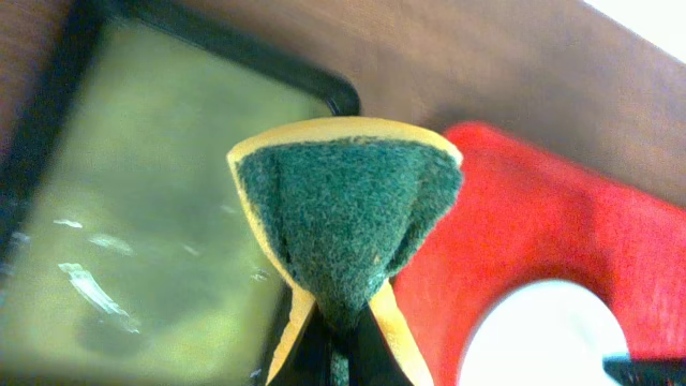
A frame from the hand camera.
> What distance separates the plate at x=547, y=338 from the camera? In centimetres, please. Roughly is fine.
35 centimetres
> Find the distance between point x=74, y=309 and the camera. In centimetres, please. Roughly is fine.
23 centimetres
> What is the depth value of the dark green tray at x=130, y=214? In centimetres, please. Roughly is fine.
24 centimetres
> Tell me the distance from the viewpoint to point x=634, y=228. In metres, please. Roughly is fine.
0.39 metres
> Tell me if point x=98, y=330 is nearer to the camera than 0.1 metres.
no
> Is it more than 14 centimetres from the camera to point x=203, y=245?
yes
